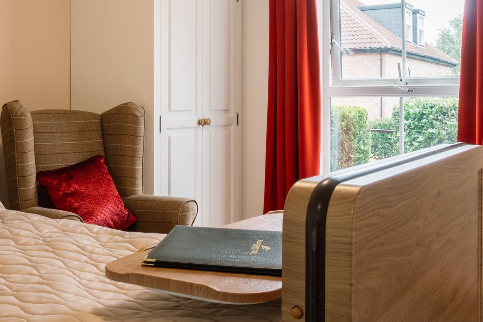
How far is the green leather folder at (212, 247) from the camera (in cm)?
125.2
